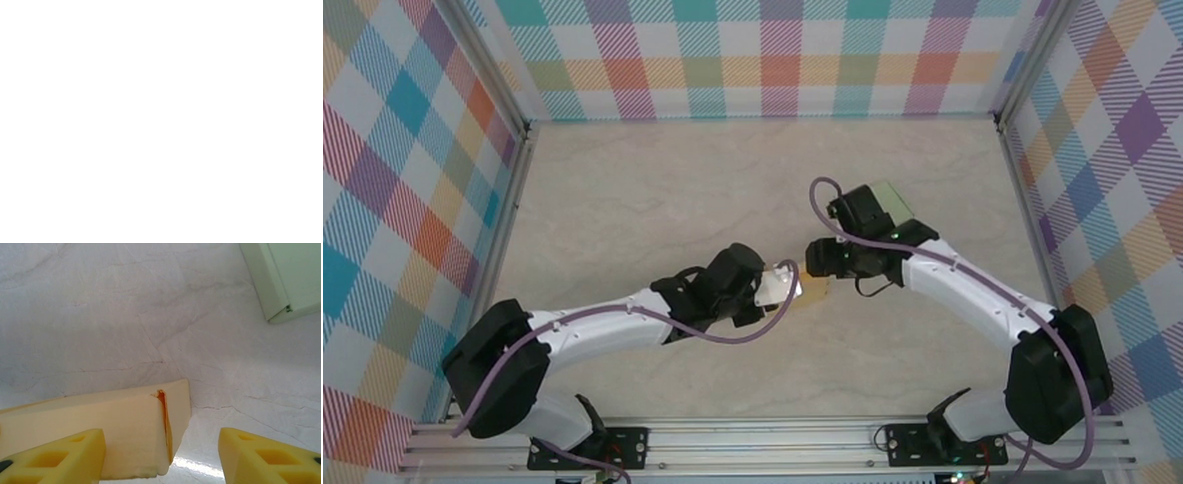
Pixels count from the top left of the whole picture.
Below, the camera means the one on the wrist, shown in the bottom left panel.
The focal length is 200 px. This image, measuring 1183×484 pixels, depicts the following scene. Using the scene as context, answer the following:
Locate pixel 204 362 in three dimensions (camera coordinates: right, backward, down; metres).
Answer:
(0.047, -0.200, -0.002)

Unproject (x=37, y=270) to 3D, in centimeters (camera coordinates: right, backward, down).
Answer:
(-15.7, -25.3, -12.2)

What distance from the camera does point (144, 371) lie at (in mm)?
215

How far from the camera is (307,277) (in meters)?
0.141

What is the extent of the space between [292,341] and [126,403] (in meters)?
0.166

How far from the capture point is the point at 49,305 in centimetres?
24.8

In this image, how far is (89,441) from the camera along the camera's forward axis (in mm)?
78

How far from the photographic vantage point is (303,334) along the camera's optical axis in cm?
17.8

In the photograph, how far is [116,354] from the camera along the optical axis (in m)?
0.224

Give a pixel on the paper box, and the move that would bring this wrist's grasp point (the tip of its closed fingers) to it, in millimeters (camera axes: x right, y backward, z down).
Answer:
[131, 431], offset (-14, -3, -2)

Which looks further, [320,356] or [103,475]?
[320,356]

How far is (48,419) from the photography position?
0.381 ft

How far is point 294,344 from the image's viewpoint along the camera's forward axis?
0.589ft

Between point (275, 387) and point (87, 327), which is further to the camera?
point (87, 327)

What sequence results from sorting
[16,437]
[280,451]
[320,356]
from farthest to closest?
[320,356]
[16,437]
[280,451]

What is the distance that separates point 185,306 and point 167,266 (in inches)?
1.97

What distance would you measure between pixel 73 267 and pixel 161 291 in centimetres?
11.8

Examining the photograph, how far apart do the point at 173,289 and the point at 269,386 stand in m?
0.136
